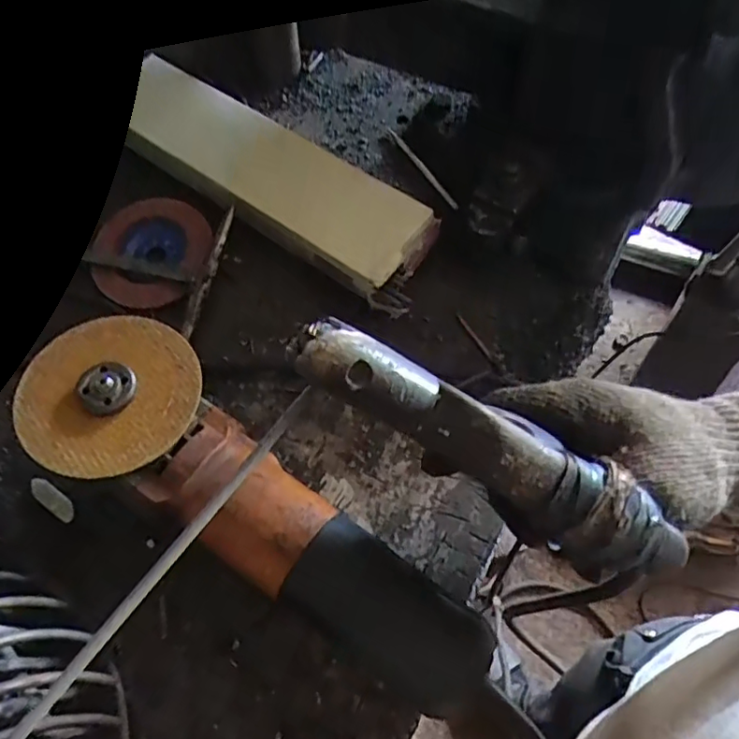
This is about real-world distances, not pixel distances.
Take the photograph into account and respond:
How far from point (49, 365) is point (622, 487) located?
0.292 m

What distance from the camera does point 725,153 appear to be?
40.5 cm

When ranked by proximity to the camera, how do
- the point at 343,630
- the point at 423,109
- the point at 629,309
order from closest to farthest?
1. the point at 343,630
2. the point at 423,109
3. the point at 629,309

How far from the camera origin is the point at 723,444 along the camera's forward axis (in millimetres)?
269

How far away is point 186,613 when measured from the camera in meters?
0.332

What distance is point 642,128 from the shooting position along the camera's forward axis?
388 millimetres

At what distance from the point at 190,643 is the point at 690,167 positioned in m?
0.460

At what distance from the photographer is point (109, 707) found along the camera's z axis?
11.07 inches

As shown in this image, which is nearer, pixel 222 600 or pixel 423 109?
pixel 222 600

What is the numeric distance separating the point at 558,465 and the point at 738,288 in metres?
1.114

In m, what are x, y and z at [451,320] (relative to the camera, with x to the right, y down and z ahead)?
(0.061, -0.037, 0.434)

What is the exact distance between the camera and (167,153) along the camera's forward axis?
45.9cm

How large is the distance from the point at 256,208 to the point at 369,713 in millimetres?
341

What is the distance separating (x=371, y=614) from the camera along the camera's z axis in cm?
29.3

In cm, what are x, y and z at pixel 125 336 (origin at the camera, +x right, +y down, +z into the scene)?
(-13.7, -1.9, 32.8)

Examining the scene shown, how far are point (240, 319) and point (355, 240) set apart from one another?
10.8cm

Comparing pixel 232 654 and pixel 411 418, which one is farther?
pixel 232 654

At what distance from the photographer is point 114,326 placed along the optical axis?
33.1 centimetres

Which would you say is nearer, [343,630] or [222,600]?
[343,630]

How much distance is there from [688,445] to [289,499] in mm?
196

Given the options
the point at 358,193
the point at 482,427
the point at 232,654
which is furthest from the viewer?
the point at 358,193

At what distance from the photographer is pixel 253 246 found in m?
0.466

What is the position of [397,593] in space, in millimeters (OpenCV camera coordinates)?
(14, 115, 297)
